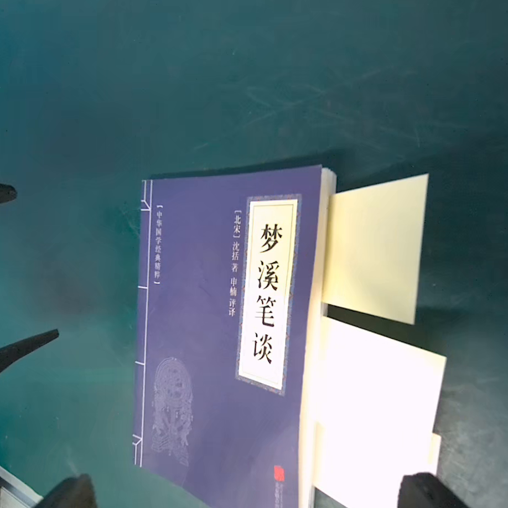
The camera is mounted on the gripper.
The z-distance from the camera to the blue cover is 0.236 meters.
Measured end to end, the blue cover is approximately 0.195 meters.
